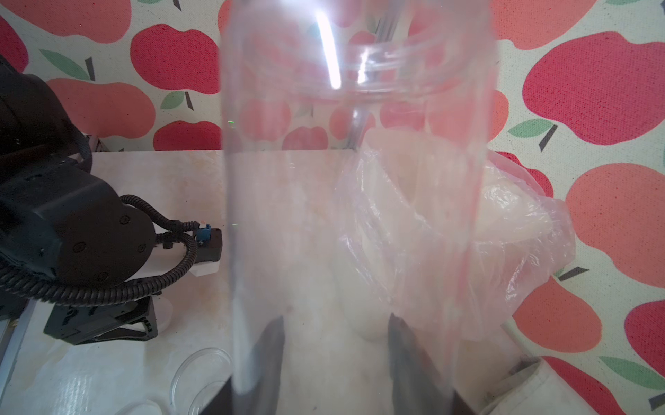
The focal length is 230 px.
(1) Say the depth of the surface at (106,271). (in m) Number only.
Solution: 0.143
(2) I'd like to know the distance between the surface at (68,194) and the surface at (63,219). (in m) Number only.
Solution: 0.013
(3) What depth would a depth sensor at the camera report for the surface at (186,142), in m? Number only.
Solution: 0.649
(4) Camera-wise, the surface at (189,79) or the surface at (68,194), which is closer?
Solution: surface at (68,194)
